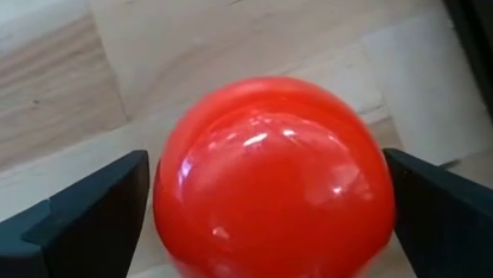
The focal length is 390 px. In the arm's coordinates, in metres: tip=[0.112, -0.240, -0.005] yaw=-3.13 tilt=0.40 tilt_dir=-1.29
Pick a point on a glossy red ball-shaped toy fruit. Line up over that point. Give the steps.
Glossy red ball-shaped toy fruit: pixel (273, 190)
Spot straight below the gripper: (267, 167)
Gap right in the picture ≈ 0.001 m
Gap up in the picture ≈ -0.001 m
Picture right, in the arm's axes = (cos(yaw), sin(yaw)) = (cos(-3.13), sin(-3.13)) = (-1.000, -0.012)
Picture up, in the arm's axes = (-sin(yaw), cos(yaw)) = (0.012, -1.000)
Move = gap right × picture right + gap up × picture up = 0.001 × (-1.000, -0.012) + (-0.001) × (0.012, -1.000) = (-0.001, 0.001) m
Goal = tip + move = (0.112, -0.240) + (-0.001, 0.001) = (0.111, -0.239) m
Distance to move = √((-0.001)² + 0.001²) = 0.001 m
Lined up before moving (within 0.02 m)? 0.001 < 0.02, so yes
